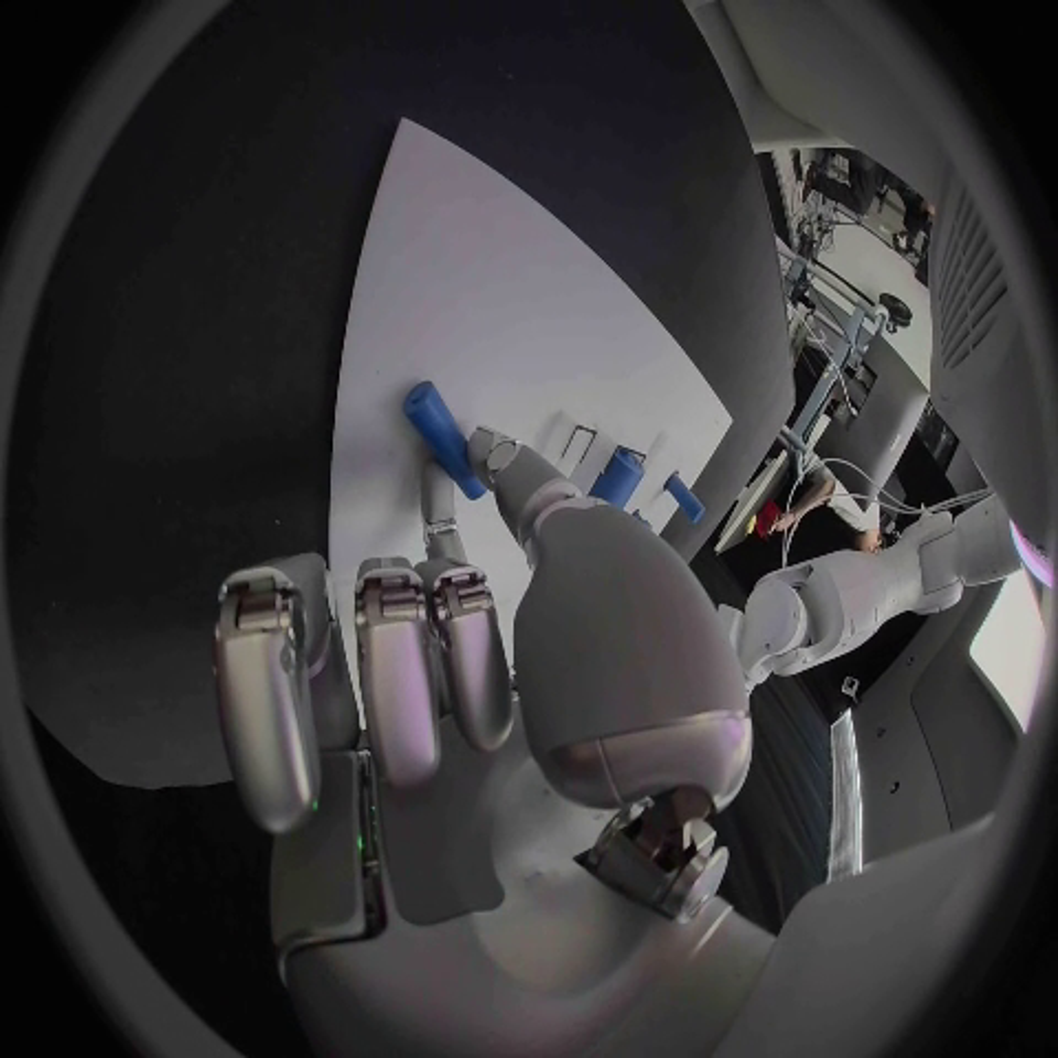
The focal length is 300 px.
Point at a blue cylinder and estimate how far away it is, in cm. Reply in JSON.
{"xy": [424, 406], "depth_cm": 10.4}
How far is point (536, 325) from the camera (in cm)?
11.9
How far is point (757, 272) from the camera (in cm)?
17.0
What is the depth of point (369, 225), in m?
0.066
